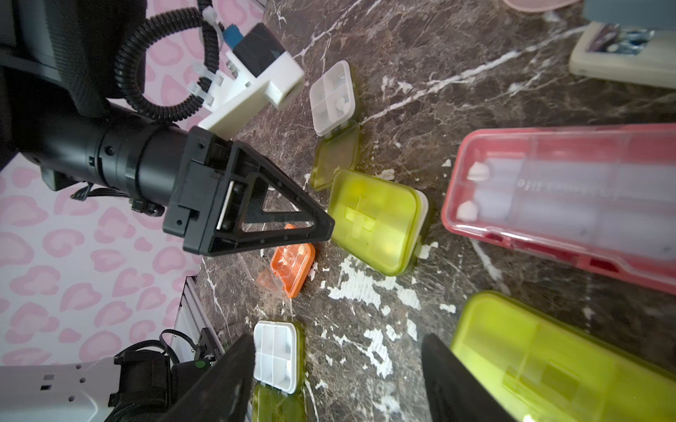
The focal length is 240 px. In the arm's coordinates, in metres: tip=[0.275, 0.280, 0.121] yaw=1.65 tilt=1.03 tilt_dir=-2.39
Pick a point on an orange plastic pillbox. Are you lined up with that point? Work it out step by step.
Orange plastic pillbox: at (294, 257)
Going straight down, the gripper lands at: (449, 319)
Error right in the image ≈ -0.176 m
Error up in the image ≈ 0.052 m
Image right, in the arm's axes = (cos(yaw), sin(yaw)) = (cos(1.65), sin(1.65)) = (-0.079, 0.997)
Image up, in the arm's axes = (-sin(yaw), cos(yaw)) = (-0.997, -0.079)
Move = error right · image right + error up · image up = -0.176 · (-0.079, 0.997) + 0.052 · (-0.997, -0.079) = (-0.038, -0.180) m
Target = tip + move = (0.275, 0.280) + (-0.038, -0.180) = (0.237, 0.100) m
Length of the move = √((-0.038)² + (-0.180)²) = 0.184 m
Lined up (within 0.02 m)? 0.184 ≥ 0.02, so no
